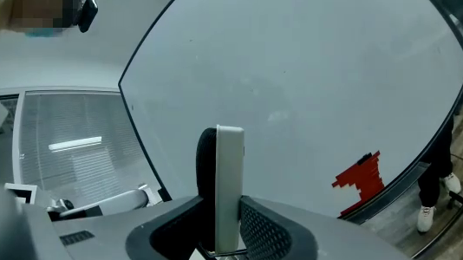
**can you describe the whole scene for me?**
a gripper is facing a big pale board with a dark frame, and there's a red patch near its lower right. a window-like panel with a bright reflection is on the left. someone in dark trousers is partly visible at the right edge.

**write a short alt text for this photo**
a gripper holds a white and black object in front of a large board with a jagged red patch on it.

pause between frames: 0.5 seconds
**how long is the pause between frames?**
0.5 seconds

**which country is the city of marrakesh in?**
marrakesh is in morocco.

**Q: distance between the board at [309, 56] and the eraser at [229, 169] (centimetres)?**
26.2 cm

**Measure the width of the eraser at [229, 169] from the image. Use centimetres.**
1.9 cm

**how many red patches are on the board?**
just one

